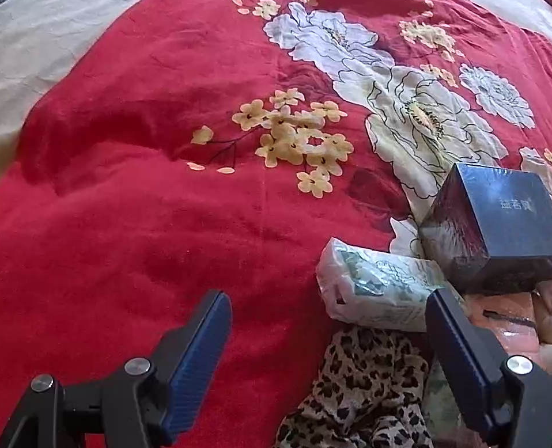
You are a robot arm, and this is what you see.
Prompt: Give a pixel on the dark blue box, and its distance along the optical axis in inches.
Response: (496, 226), 7 inches

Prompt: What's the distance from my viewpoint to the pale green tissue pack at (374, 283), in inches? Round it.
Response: around 6 inches

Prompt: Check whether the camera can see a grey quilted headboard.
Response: no

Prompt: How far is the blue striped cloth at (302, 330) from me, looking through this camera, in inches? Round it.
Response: This photo doesn't show any blue striped cloth.

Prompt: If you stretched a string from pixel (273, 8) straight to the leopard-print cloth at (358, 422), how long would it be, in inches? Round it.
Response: around 16 inches

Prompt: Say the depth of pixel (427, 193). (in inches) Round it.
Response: around 10 inches

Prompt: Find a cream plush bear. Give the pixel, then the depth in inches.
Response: I don't see any cream plush bear in this image.

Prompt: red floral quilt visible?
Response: yes

